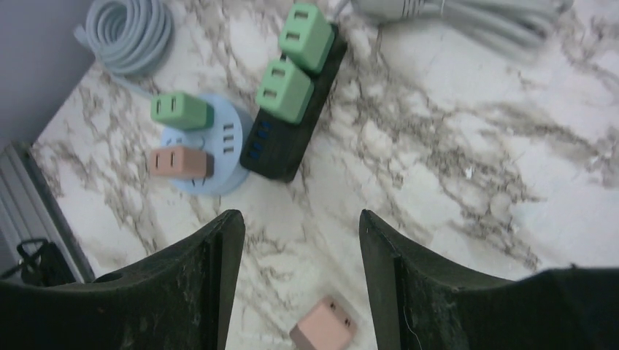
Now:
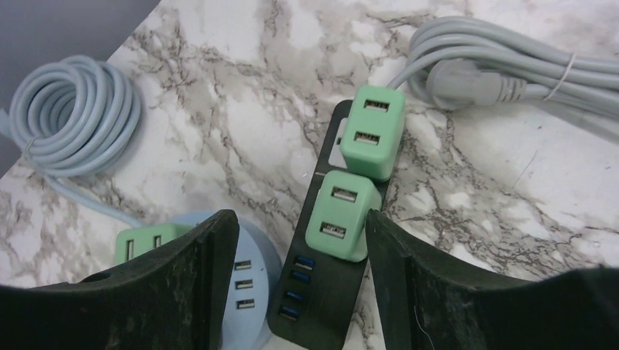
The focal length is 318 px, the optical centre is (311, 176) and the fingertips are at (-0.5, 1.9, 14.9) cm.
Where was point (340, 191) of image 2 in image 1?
[276, 72]
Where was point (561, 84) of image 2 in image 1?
[445, 2]
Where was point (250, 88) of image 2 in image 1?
[246, 10]
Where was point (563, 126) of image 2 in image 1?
[458, 37]
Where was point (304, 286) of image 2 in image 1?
[263, 141]
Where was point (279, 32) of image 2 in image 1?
out of view
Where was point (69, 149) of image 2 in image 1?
[124, 53]
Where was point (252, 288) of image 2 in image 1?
[232, 140]
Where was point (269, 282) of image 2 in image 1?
[243, 135]
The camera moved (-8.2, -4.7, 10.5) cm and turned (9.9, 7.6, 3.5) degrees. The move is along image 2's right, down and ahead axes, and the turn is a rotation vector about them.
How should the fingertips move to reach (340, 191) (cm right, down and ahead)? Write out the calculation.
In image 1: (276, 72)
Lens distortion: small
Corrected for the turn = (276, 72) rotated by (-9.9, -7.6, -3.5) degrees = (230, 132)
Shift in x = 230 - 340 = -110 px
Pixels from centre = 230 - 311 = -81 px
Depth = (focal length × move right - pixels from centre × move ahead) / shift = (318 × (-8.2) - (-81) × 10.5) / (-110) = (-2607.6 - (-850.5)) / (-110) = -1757.1 / (-110) = 16.0 cm
Right of the camera = (x - centre x) × depth / focal length = (340 - 311) × 16.0 / 318 = 1.5 cm
Down from the camera = (y - centre y) × depth / focal length = (191 - 176) × 16.0 / 318 = 0.8 cm
From the fingertips = (right, down, depth) - fingertips = (1.5, 0.8, 16.0) - (-0.5, 1.9, 14.9) = (2.0, -1.1, 1.1) cm
Would closing now pinch that exact spot? no
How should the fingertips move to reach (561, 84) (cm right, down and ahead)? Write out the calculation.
In image 1: (445, 2)
Lens distortion: small
Corrected for the turn = (445, 2) rotated by (-9.9, -7.6, -3.5) degrees = (382, 68)
Shift in x = 382 - 561 = -179 px
Pixels from centre = 382 - 311 = 71 px
Depth = (focal length × move right - pixels from centre × move ahead) / shift = (318 × (-8.2) - 71 × 10.5) / (-179) = (-2607.6 - 745.5) / (-179) = -3353.1 / (-179) = 18.7 cm
Right of the camera ≈ 15.0 cm
Down from the camera ≈ -5.5 cm
From the fingertips = (right, down, depth) - fingertips = (15.0, -5.5, 18.7) - (-0.5, 1.9, 14.9) = (15.5, -7.4, 3.8) cm
Would closing now pinch that exact spot? no
